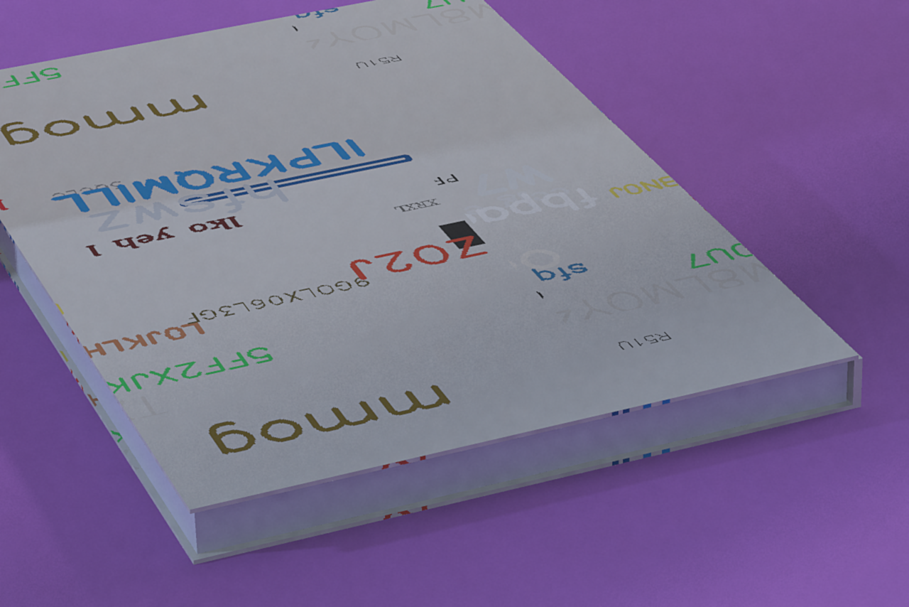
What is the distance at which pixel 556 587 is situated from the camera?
0.692 m

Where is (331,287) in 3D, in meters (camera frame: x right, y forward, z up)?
(-0.027, 0.777, 0.004)

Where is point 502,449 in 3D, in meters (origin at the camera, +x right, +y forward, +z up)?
(0.010, 0.722, -0.030)

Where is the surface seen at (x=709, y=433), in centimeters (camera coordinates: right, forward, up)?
(5.4, 74.1, -2.8)

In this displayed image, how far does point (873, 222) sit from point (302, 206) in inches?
5.33

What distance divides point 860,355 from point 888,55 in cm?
16.0

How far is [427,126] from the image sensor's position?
2.786 feet

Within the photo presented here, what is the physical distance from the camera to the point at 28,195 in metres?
0.822

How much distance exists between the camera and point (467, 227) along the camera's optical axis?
80.1 cm

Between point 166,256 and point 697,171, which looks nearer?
point 166,256

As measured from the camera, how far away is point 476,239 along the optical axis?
2.611ft

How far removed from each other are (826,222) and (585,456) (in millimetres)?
125

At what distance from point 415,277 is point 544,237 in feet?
0.113

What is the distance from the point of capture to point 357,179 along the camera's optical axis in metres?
0.824

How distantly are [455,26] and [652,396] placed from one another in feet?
0.647

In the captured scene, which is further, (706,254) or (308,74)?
(308,74)

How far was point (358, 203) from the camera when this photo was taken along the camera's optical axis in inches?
32.02

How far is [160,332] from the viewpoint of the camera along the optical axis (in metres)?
0.761

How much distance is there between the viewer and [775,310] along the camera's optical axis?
76.3 cm

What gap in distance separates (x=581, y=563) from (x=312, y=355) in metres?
0.086
